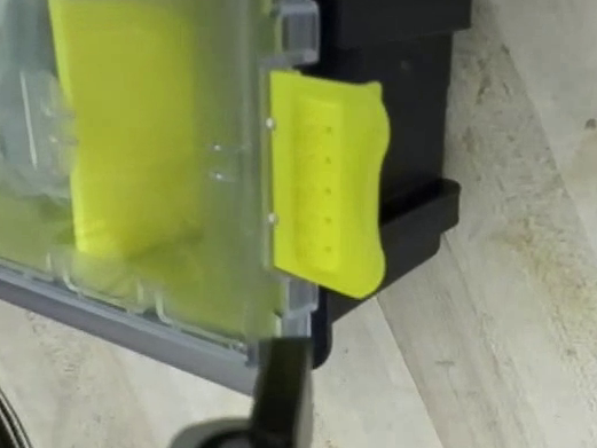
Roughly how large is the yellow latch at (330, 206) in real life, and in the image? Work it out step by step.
Real size: about 4.8 cm
Edge pixels: (330, 80), (330, 288)
Size in the image = 288 - 80 = 208 px
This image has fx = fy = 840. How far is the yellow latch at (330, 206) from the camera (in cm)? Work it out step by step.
Distance from the camera = focal length * real size / size in the image = 840 * 4.8 / 208 = 19.4 cm
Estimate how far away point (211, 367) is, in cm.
23.9
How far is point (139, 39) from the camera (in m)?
0.222
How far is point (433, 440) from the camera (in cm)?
35.0
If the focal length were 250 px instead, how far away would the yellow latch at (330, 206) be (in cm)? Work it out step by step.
Distance from the camera = focal length * real size / size in the image = 250 * 4.8 / 208 = 5.8 cm
